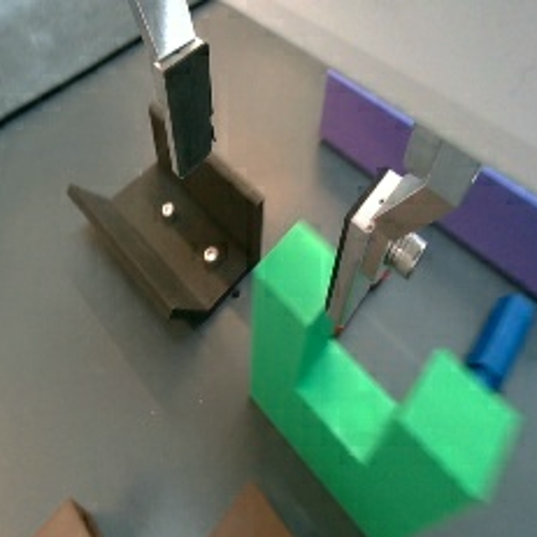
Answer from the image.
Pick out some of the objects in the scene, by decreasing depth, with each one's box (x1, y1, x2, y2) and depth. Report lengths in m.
- black metal bracket: [67, 105, 263, 321]; 0.281 m
- blue cylinder: [465, 293, 537, 391]; 0.232 m

